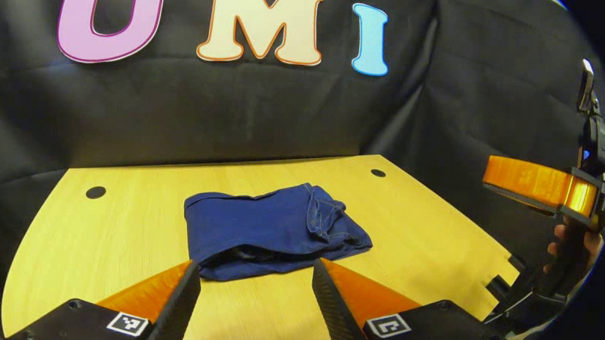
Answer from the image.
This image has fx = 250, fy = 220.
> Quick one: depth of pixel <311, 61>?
0.589 meters.
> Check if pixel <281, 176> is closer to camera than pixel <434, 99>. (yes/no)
Yes.
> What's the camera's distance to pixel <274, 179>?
0.636 meters.
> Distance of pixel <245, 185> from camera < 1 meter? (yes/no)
Yes.
